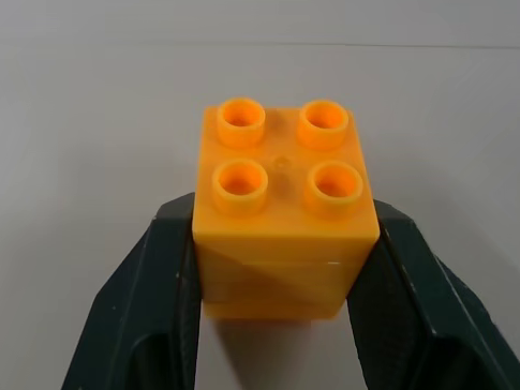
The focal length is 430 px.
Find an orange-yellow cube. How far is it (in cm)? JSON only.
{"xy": [282, 201], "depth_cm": 7.3}
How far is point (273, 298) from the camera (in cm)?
8.5
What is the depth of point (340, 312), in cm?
8.8
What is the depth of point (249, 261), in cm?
7.5
